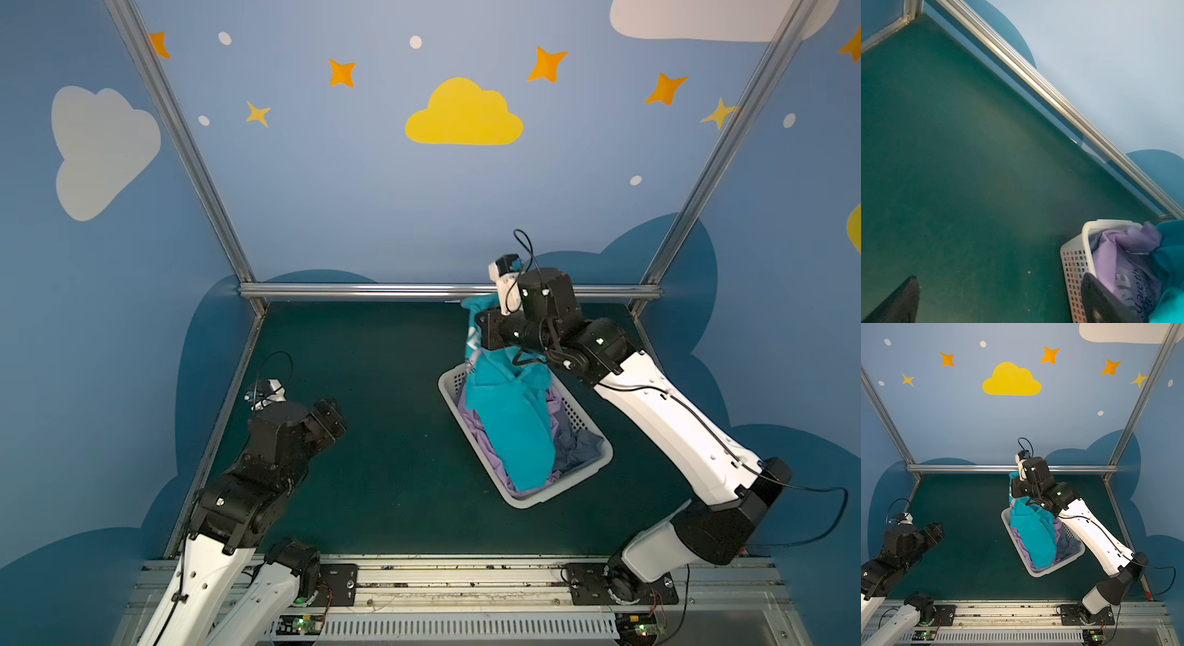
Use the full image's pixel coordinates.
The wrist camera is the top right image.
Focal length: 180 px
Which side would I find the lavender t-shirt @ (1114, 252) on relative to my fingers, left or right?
Right.
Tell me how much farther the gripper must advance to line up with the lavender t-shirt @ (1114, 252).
0.177 m.
